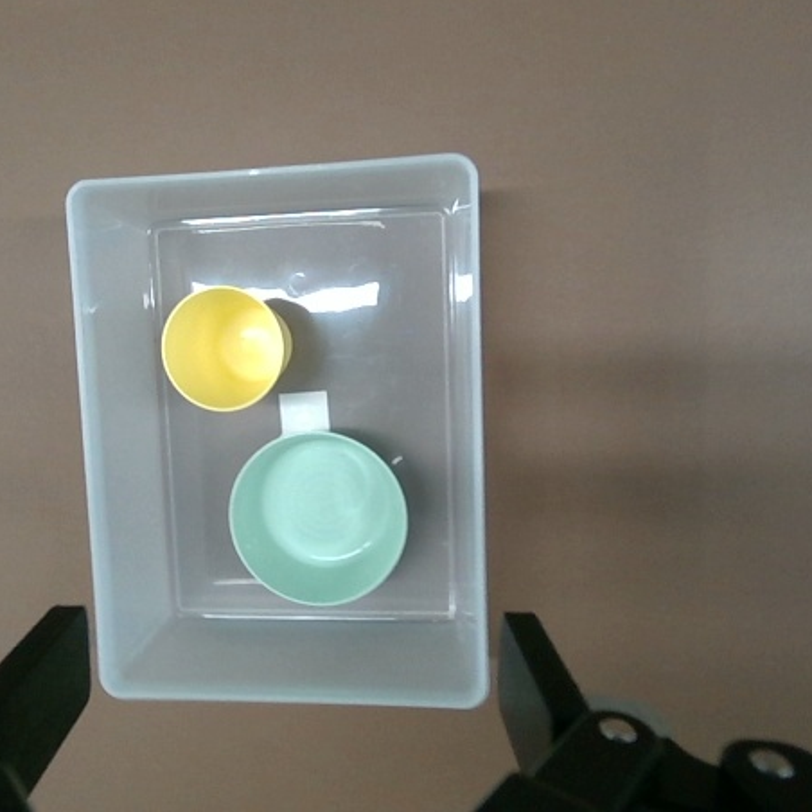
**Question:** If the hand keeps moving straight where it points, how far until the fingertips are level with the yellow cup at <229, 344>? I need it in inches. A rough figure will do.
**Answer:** 14 in forward.

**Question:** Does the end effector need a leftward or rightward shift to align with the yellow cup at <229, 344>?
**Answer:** Looks like left.

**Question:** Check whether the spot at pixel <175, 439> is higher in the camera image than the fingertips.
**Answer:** Yes.

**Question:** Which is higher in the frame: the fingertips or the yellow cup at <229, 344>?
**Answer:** The yellow cup at <229, 344> is higher in the frame.

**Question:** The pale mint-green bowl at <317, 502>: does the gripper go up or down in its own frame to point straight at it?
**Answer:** It's down in the gripper's frame.

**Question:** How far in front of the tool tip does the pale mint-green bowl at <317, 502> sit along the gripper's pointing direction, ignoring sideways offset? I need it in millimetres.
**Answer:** Around 346 mm forward.

